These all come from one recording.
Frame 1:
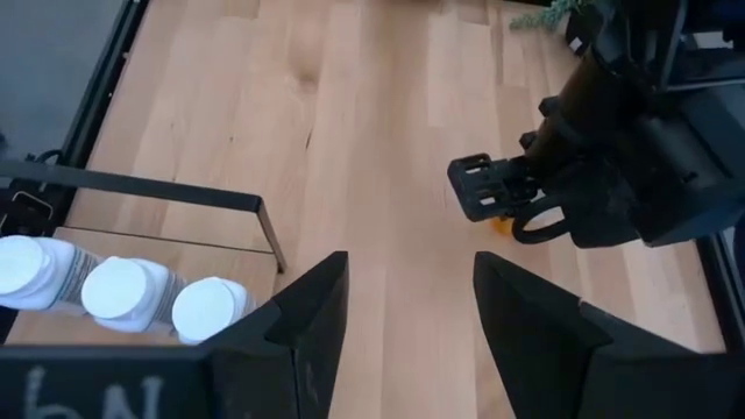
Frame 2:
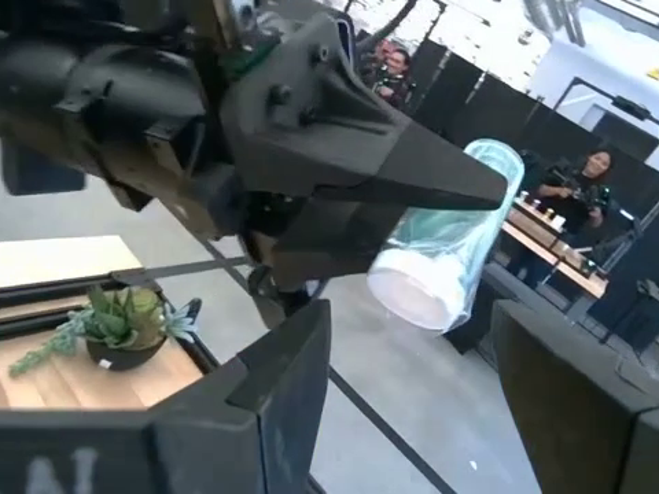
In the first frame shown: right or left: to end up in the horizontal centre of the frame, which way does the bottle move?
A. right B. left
A
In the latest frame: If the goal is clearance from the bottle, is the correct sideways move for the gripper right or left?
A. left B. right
A
